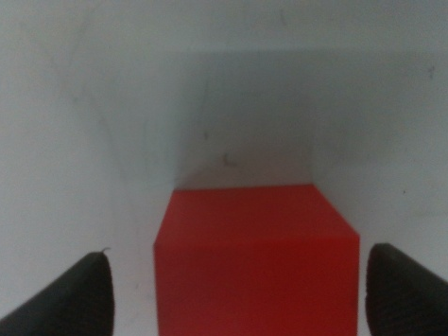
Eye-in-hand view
how much the gripper must go left-right, up-down and front-back for touching the red cube near (256, 260), in meters?
Answer:
Right 0.003m / up 0.011m / back 0.010m
